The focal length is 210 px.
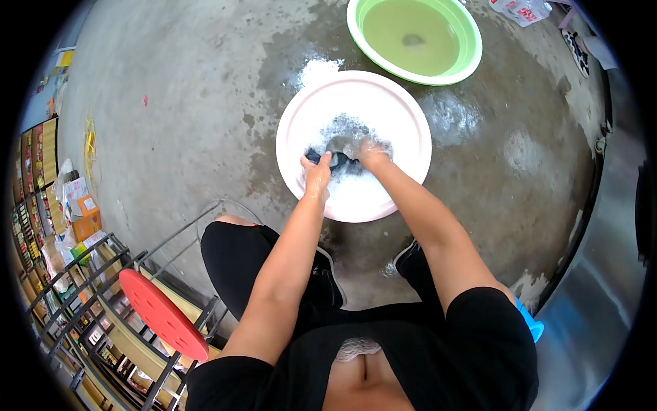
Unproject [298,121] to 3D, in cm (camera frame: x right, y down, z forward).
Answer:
(-7.9, -21.2, 45.2)

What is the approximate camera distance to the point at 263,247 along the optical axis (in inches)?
16.02

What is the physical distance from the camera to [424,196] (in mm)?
355

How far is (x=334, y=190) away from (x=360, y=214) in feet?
0.285

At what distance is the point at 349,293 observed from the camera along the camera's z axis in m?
0.765

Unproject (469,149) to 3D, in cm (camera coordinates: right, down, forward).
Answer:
(41.6, -19.2, 51.8)

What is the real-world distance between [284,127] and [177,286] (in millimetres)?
1103

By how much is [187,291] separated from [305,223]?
3.385 feet

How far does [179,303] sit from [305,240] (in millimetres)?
839

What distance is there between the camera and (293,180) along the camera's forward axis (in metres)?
0.490

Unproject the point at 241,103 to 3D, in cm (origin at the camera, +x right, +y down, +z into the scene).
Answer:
(-28.3, -34.1, 54.9)

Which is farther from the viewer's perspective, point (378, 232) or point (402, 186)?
point (378, 232)

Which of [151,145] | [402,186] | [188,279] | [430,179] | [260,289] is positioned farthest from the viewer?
[188,279]

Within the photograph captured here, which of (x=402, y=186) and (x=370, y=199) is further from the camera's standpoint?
(x=370, y=199)

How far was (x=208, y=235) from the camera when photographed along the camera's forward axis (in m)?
0.383

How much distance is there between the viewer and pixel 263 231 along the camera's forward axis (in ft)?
1.380

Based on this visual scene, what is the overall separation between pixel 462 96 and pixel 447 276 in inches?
20.96

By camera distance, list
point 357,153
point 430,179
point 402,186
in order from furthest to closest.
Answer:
point 430,179, point 357,153, point 402,186

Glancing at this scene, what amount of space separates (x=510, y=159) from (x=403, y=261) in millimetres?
516

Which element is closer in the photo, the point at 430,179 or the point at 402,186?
the point at 402,186

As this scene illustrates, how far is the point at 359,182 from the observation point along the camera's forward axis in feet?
1.677

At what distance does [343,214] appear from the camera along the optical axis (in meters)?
0.511

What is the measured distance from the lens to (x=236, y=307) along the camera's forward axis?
1.268ft
